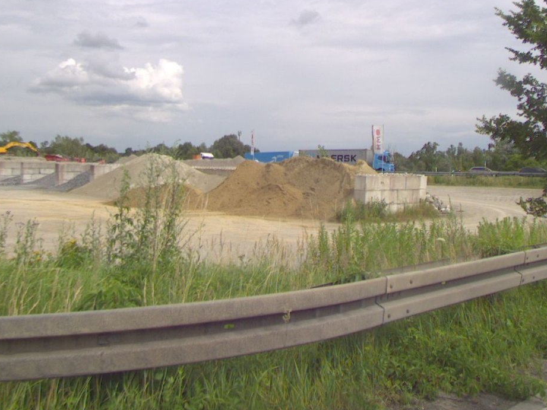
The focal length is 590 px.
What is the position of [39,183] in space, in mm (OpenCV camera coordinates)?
(-24468, -2137, 60996)

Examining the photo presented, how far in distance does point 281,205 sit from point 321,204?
2492 mm

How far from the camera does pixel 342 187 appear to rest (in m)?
34.8

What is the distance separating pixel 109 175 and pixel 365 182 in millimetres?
25924

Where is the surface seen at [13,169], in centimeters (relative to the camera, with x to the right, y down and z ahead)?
(-3101, -401, 6933)

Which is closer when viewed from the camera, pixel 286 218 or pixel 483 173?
pixel 286 218

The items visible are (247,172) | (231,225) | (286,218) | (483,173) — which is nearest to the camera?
(231,225)

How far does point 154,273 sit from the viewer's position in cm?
1715

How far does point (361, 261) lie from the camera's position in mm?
8318

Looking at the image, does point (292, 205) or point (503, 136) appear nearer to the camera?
point (503, 136)

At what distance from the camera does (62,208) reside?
35.5 meters

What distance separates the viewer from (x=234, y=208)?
36.4 meters

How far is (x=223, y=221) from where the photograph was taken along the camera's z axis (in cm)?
3101

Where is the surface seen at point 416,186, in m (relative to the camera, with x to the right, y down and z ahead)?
(8.70, -1.14, 36.23)

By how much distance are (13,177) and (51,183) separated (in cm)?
1136

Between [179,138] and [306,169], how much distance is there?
32.2m

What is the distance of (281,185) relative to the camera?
1461 inches

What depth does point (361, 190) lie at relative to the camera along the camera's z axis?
33.0m

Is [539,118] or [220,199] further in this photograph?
[220,199]

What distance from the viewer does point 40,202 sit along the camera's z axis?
40160 millimetres

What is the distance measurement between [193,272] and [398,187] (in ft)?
66.2

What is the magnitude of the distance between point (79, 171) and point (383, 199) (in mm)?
36747

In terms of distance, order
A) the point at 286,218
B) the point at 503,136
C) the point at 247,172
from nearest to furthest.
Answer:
the point at 503,136 < the point at 286,218 < the point at 247,172
